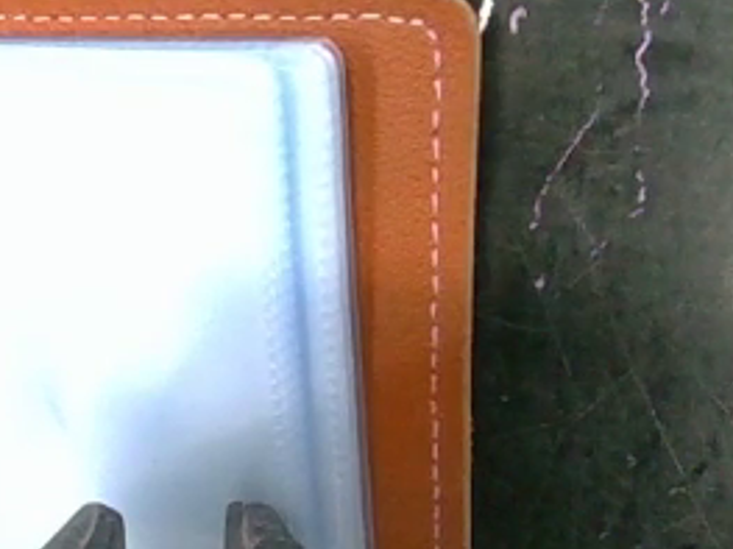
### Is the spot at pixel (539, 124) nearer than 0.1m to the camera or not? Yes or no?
No

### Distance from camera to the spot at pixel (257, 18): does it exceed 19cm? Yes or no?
No

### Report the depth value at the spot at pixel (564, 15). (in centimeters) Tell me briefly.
The spot at pixel (564, 15) appears at a camera distance of 13.1cm.

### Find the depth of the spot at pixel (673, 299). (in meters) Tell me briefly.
In this image, the depth of the spot at pixel (673, 299) is roughly 0.137m.

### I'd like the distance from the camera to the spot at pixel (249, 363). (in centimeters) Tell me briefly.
The spot at pixel (249, 363) sits 14.2cm from the camera.

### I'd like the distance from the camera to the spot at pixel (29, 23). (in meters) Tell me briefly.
Looking through the camera, the spot at pixel (29, 23) is about 0.143m away.

